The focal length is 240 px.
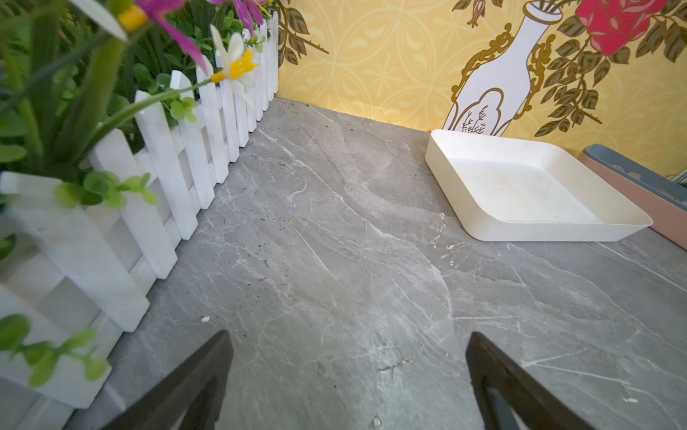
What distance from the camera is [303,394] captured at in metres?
0.160

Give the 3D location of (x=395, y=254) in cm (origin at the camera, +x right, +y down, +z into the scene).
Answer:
(5.3, 4.4, 25.3)

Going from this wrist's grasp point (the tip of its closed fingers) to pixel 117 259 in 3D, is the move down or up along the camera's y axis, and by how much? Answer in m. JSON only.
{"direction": "up", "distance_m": 0.025}

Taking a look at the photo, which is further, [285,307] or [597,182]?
[597,182]

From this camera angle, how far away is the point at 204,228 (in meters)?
0.229

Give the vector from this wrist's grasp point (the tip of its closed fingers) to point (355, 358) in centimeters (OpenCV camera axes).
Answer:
(0.8, 5.4, 8.5)

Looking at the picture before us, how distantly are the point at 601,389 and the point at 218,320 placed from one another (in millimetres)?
313

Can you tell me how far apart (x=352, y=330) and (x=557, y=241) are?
1.006ft

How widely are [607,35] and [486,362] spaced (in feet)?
1.907

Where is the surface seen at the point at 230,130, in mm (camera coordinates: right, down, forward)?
(-127, -83, 268)

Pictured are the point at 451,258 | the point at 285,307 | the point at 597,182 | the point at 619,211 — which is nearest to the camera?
the point at 285,307

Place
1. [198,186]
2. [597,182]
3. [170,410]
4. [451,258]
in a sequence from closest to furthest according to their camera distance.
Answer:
1. [170,410]
2. [198,186]
3. [451,258]
4. [597,182]

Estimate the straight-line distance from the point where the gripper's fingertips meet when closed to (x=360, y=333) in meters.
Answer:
0.108

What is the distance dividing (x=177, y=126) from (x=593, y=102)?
66.7cm

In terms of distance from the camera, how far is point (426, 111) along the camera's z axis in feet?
1.555

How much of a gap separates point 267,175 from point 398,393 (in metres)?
0.244

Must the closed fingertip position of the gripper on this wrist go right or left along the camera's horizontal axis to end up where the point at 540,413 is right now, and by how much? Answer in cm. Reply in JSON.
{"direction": "right", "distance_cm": 4.9}

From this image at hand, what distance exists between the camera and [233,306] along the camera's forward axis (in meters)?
0.188

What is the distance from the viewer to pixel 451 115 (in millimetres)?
477

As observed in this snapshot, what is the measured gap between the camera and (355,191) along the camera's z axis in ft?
1.018

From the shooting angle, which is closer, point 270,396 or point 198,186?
point 270,396

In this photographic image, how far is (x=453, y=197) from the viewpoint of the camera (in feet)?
1.045

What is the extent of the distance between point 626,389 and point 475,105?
0.423 meters

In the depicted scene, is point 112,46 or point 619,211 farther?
point 619,211

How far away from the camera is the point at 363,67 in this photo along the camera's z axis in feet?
1.416

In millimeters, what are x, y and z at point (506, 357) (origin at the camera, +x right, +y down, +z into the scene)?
(52, 45, 78)

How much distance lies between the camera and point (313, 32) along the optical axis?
0.405 meters
